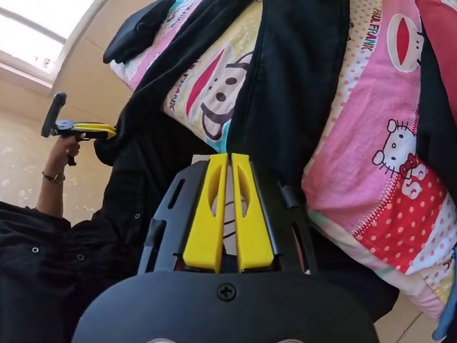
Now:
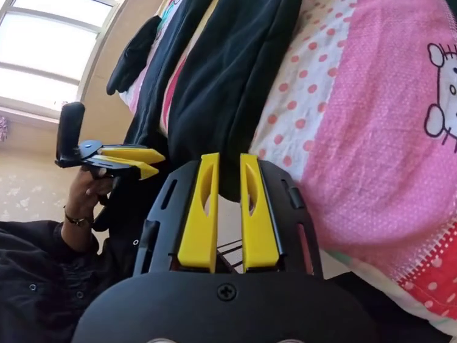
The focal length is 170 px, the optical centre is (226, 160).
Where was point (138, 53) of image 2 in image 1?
[148, 30]
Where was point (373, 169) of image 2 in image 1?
[344, 173]
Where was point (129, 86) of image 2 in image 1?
[129, 60]
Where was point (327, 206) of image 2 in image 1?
[321, 189]
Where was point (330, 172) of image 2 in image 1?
[324, 171]
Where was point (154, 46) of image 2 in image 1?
[164, 27]
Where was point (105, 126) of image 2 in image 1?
[83, 92]
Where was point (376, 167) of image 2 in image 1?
[346, 173]
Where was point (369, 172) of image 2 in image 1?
[342, 175]
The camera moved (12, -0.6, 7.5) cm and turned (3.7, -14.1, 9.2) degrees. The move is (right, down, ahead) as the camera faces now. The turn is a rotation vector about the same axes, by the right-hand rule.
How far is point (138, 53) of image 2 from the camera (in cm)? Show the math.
In image 1: (148, 30)
Lens distortion: too large to triangulate
Depth ≈ 60.4 cm
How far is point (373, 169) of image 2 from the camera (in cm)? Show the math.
In image 1: (344, 173)
Lens distortion: too large to triangulate
Depth ≈ 8.8 cm
